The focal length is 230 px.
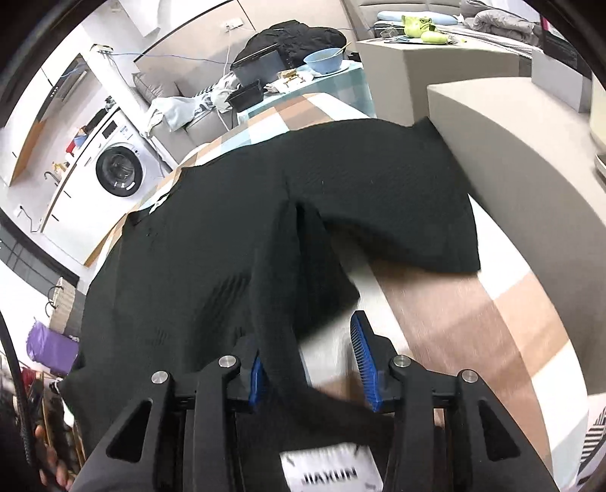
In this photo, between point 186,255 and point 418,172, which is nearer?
point 418,172

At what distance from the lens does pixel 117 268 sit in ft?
1.040

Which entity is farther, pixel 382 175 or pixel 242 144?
pixel 242 144

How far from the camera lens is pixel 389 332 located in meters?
0.143

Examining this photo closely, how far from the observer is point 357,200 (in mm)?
180

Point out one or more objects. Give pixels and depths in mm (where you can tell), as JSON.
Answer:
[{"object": "sweater", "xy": [189, 246], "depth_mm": 245}, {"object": "beige upholstered block", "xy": [511, 151]}]

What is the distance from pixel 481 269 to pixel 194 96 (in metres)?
2.156

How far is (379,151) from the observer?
0.672 feet

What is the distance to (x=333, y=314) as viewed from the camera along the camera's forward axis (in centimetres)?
15.5

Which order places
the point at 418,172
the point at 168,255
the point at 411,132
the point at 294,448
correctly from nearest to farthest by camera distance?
the point at 294,448, the point at 418,172, the point at 411,132, the point at 168,255

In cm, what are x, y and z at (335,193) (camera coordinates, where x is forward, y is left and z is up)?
(19.2, -1.9, 5.8)

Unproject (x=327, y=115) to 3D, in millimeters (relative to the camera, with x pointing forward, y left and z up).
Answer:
(334, -24, 247)

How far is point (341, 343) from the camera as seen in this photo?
14.7 centimetres

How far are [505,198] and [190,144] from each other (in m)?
1.810

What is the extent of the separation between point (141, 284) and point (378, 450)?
1.086 feet

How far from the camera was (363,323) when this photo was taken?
108mm

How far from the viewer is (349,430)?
0.360 feet

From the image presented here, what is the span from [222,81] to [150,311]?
1663 millimetres
